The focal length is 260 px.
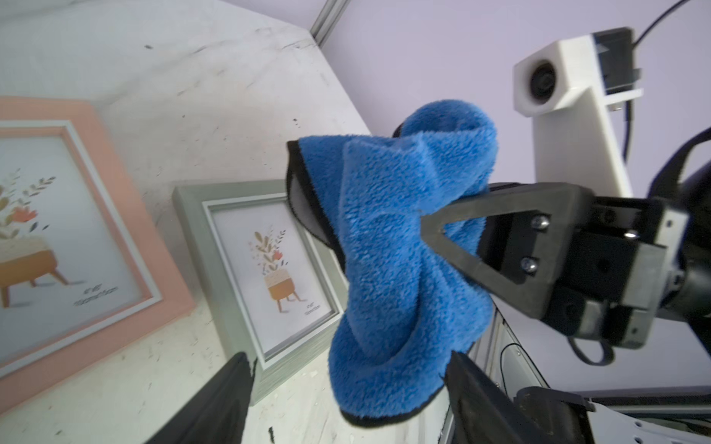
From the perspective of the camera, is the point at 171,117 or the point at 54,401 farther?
the point at 171,117

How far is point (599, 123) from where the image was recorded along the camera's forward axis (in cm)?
14.4

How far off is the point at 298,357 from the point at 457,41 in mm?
587

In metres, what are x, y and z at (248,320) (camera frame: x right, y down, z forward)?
(-0.103, 0.089, 0.247)

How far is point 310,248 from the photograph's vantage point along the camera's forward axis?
33.1 centimetres

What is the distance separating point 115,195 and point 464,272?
27.8 centimetres

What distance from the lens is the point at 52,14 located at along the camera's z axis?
0.248 m

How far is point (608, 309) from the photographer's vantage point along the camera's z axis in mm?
127

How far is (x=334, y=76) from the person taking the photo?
58.2cm

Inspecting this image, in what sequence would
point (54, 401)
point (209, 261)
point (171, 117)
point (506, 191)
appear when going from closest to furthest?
1. point (506, 191)
2. point (54, 401)
3. point (209, 261)
4. point (171, 117)

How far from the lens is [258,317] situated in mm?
255

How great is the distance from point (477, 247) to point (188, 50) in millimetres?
414

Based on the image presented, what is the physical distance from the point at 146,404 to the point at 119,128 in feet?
0.744

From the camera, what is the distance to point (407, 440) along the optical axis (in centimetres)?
30.8

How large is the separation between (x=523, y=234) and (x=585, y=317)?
4.5cm

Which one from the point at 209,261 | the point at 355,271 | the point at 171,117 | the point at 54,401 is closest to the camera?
the point at 355,271

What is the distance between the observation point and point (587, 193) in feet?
0.435

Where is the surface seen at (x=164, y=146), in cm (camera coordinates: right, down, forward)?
(-19.7, -7.3, 26.4)

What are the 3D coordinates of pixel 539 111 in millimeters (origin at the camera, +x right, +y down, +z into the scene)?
(117, -66, 163)

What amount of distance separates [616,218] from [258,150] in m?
0.349

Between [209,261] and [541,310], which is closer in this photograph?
[541,310]

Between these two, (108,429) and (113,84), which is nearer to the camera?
(108,429)

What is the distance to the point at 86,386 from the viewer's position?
0.167 meters
